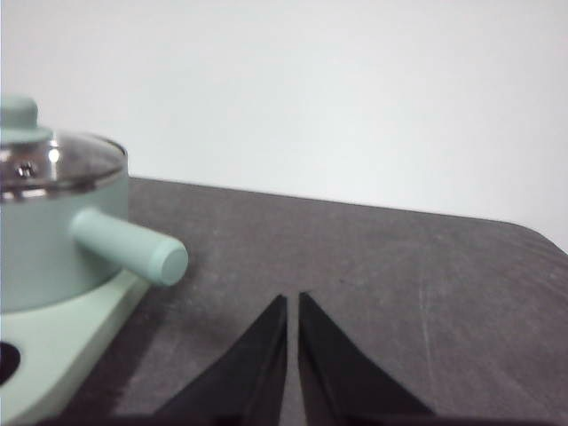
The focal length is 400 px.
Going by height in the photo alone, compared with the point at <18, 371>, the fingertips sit higher.
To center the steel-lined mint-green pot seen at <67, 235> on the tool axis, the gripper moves 15.5 cm to the left and 4.4 cm down.
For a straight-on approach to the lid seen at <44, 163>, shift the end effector 17.0 cm to the left and 0.3 cm up.
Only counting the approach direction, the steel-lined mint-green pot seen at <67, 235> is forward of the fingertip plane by 14.9 cm.
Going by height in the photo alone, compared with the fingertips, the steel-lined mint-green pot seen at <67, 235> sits higher.
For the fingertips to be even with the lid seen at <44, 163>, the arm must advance 16.6 cm.
